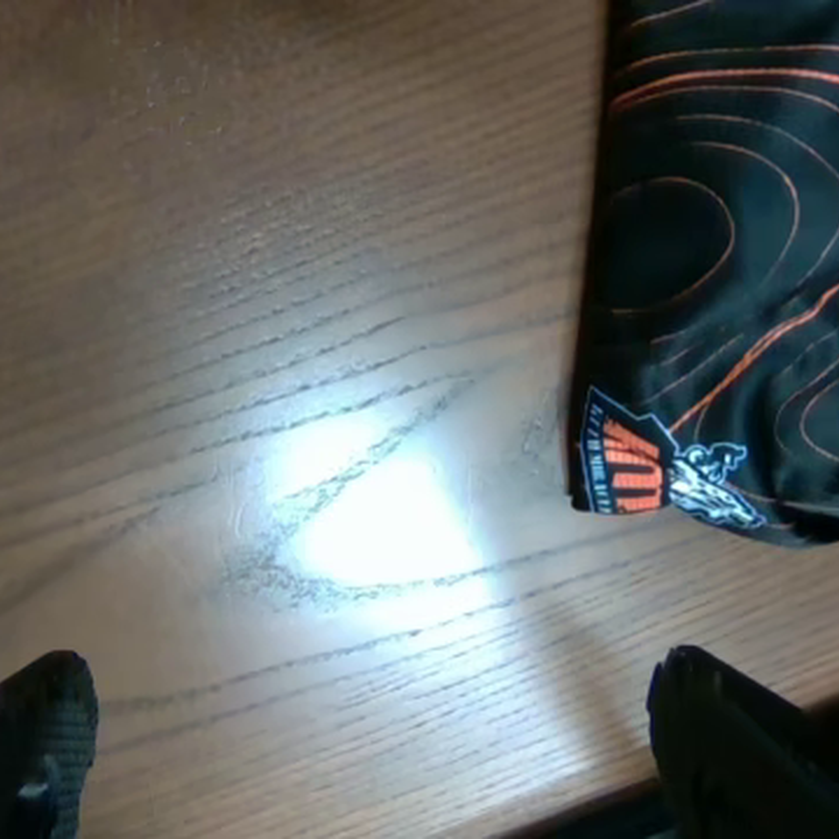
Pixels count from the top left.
- alignment offset from the gripper axis to the jersey at pixel [837, 257] (cm; use signs: + is right and up): [+14.4, +1.5]
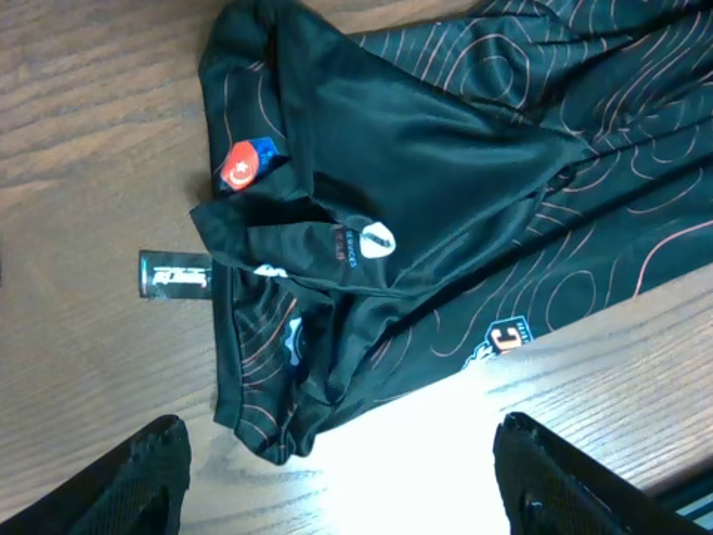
- alignment offset from the gripper axis to the red-blue logo at pixel [248, 165] (cm; positive means right and up): [-5.7, +0.0]
